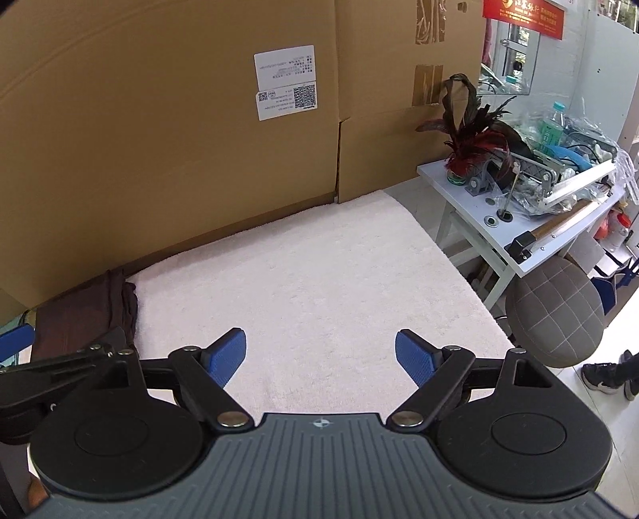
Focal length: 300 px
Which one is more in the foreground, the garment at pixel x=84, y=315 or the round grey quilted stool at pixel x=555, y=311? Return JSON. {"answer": "garment"}
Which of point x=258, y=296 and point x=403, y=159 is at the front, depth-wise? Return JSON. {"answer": "point x=258, y=296"}
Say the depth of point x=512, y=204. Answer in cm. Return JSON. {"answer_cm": 42.6}
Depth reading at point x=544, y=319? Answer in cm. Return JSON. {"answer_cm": 54.2}
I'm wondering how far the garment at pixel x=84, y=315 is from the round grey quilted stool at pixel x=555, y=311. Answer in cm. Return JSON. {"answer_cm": 93.7}
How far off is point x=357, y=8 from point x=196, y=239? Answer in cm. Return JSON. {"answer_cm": 40.4}
